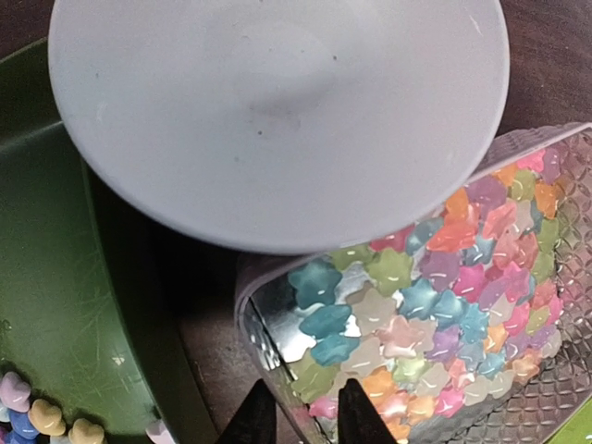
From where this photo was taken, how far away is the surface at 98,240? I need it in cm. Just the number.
6.6
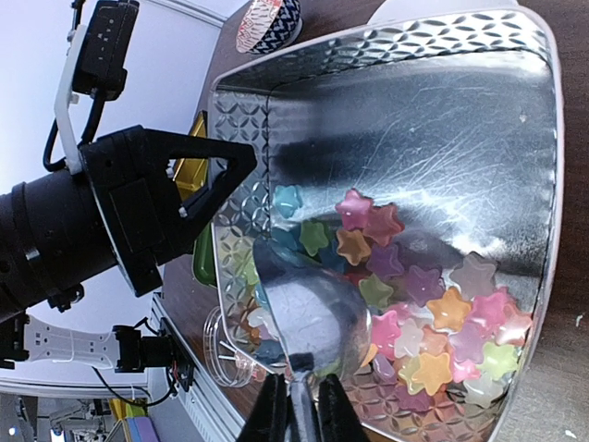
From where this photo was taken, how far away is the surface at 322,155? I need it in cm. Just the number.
17.6
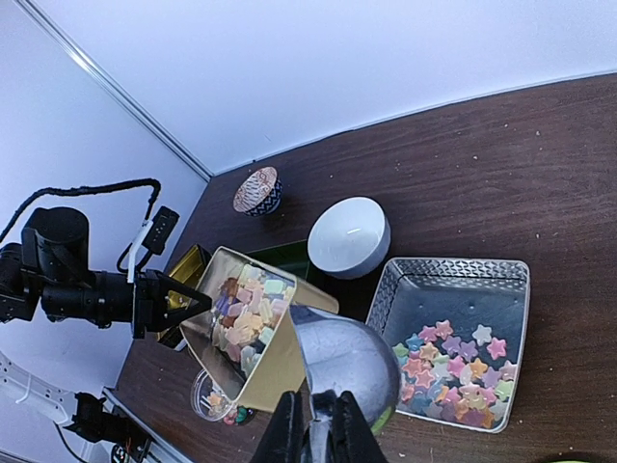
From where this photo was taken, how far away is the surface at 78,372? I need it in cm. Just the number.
63.3
